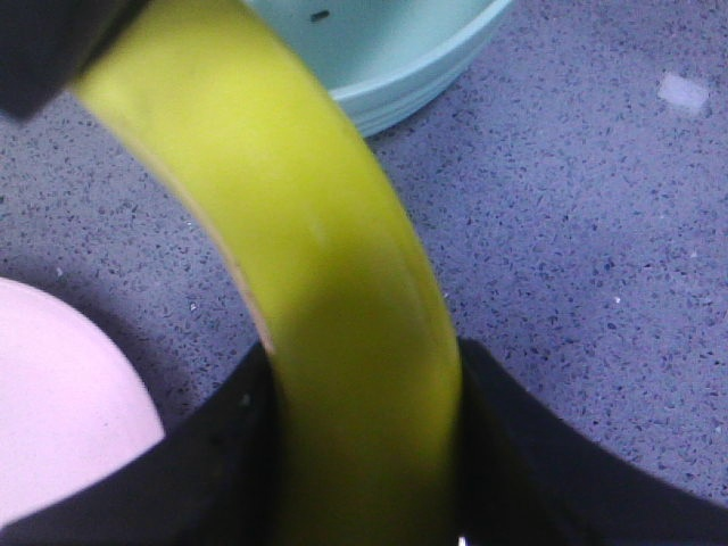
Tell me the distance from the viewpoint to the surface at (678, 360). In meters, please. Just the number.

0.225

Report the depth value at the surface at (336, 345). In meters, please. Just the number.

0.085

Relative to the camera, is the surface at (282, 349) nearer than the surface at (581, 511)? (Y/N)

N

The surface at (464, 276) is how far from the surface at (336, 345) (meters)? Just the number.

0.159

What is the distance between the camera and the surface at (192, 464) (meters)? Just the number.

0.068

The surface at (477, 451) is how far from the camera (meters)? Just the number.

0.072

Quick one: depth of the surface at (464, 276) (meters)? Just the number.

0.237

Estimate the true distance between the surface at (678, 360) and the surface at (477, 451). In meters, please. Just the number.

0.189

